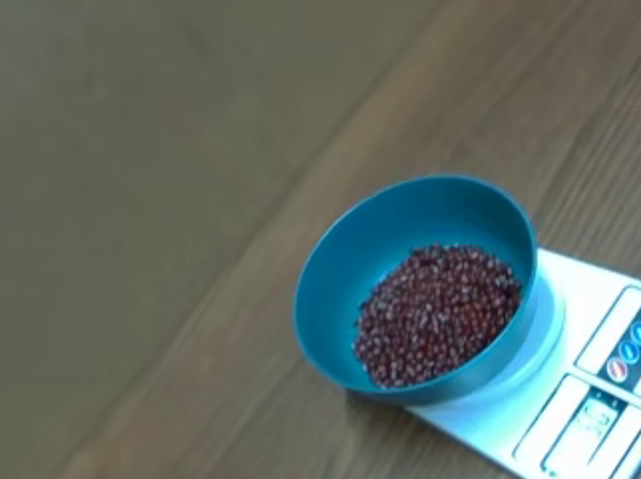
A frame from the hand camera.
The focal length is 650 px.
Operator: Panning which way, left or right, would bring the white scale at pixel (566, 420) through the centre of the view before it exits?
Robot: right
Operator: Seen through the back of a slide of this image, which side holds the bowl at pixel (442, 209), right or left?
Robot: left
